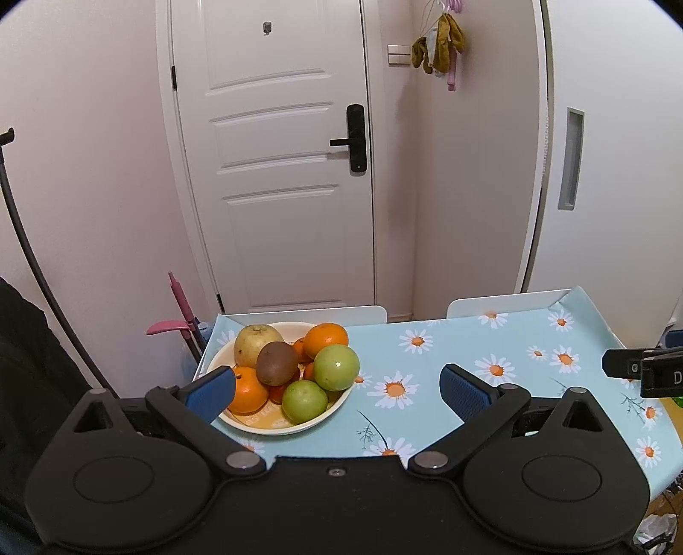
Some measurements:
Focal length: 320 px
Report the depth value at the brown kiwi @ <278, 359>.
about 37.0 centimeters

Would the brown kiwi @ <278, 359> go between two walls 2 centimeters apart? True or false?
false

